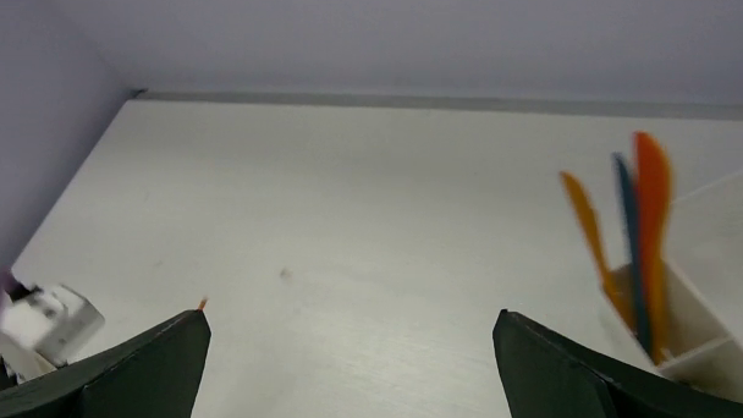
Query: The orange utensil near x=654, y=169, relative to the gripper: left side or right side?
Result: right
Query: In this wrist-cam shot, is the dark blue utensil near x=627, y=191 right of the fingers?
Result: yes
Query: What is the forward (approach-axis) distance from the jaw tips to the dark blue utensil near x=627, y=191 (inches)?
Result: 4.9 in
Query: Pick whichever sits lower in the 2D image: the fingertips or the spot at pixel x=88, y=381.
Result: the spot at pixel x=88, y=381
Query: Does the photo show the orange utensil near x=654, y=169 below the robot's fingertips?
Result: no
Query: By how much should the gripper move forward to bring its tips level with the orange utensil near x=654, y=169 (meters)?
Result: 0.122 m
